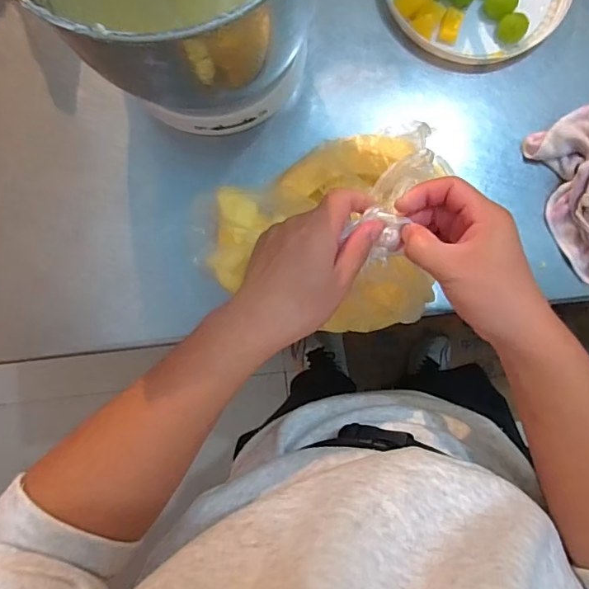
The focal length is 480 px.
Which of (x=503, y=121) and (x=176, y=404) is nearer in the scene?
(x=176, y=404)

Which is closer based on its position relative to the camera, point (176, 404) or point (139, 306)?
point (176, 404)

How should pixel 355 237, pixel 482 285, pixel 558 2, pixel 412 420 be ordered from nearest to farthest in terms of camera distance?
pixel 482 285, pixel 355 237, pixel 412 420, pixel 558 2

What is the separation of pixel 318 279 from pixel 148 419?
5.33 inches

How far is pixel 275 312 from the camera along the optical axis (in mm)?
303

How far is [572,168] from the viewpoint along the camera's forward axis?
47.2 cm

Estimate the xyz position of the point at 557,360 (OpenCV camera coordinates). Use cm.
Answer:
(15.7, 3.9, 27.6)

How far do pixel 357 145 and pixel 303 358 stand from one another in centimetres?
88.3

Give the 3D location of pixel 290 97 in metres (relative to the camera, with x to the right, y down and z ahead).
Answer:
(-0.003, -0.211, 0.504)

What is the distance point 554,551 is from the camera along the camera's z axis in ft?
0.93

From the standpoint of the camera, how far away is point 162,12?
1.354ft

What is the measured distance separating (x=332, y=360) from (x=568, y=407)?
0.96m

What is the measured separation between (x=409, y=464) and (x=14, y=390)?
1.31m

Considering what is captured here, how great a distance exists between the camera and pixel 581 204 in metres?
0.47

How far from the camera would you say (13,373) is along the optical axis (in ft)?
4.29

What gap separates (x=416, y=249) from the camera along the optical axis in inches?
11.88

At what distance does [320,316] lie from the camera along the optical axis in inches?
12.55

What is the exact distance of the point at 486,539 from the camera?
25.2 centimetres

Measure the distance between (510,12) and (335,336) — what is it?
0.94m

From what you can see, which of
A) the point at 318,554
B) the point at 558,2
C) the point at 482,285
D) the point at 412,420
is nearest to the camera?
the point at 318,554

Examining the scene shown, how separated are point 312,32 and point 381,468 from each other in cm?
44.0

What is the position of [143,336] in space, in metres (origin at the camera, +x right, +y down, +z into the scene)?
(-0.158, 0.043, 0.522)

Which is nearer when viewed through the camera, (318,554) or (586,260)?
(318,554)
